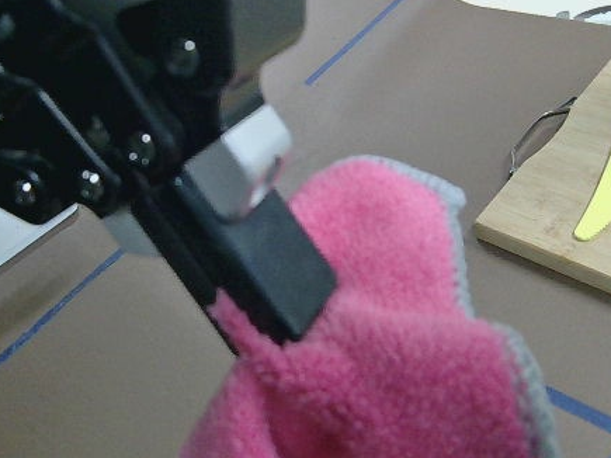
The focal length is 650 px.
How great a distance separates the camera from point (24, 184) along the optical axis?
156mm

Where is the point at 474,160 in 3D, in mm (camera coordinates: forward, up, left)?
(561, 58, -143)

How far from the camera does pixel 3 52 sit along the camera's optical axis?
0.140 m

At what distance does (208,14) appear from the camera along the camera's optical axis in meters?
0.129

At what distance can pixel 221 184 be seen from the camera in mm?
148

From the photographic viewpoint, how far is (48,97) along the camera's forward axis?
14.5cm

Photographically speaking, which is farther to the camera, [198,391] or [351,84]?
[351,84]

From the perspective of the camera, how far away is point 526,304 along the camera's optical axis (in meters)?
0.453

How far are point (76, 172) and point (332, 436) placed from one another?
89mm

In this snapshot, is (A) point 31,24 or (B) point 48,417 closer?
(A) point 31,24

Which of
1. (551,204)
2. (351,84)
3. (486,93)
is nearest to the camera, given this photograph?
(551,204)

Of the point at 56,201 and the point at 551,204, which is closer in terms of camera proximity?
the point at 56,201

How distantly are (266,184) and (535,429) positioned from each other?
8.2cm

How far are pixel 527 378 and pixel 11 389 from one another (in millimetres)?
442

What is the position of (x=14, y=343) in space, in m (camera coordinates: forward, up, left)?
(0.518, -0.093, 0.237)

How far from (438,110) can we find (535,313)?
0.793ft

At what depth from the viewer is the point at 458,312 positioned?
169 millimetres

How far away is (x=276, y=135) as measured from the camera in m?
0.152

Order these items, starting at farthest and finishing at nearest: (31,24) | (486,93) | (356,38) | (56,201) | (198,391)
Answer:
1. (356,38)
2. (486,93)
3. (198,391)
4. (56,201)
5. (31,24)

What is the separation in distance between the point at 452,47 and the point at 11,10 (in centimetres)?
60.9

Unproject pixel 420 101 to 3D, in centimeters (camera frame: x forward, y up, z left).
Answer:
(63.2, 12.3, -11.1)

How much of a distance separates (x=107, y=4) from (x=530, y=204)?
16.33 inches

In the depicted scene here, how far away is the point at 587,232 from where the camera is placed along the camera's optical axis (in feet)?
1.523
